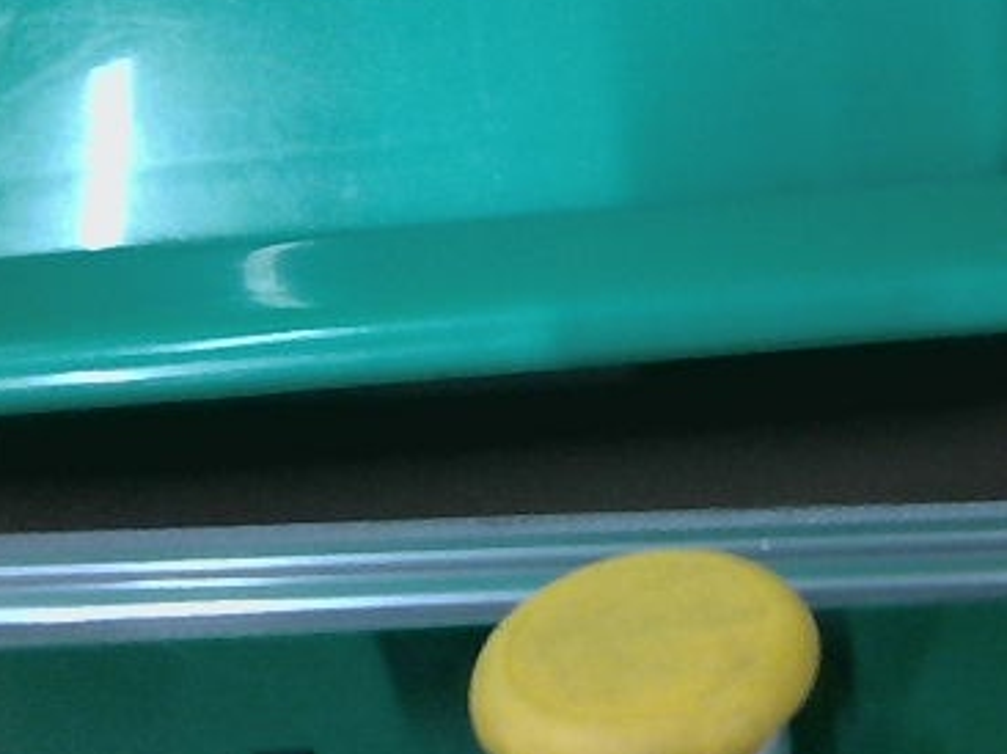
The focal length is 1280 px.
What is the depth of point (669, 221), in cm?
21.1
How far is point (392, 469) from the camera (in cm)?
22.8
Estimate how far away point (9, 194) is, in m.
0.215
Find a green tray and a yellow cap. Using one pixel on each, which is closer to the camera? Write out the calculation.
Green tray: pixel (260, 20), depth ≈ 20.8 cm
Yellow cap: pixel (639, 681), depth ≈ 13.6 cm
Comparison: 13.6 < 20.8
Answer: yellow cap
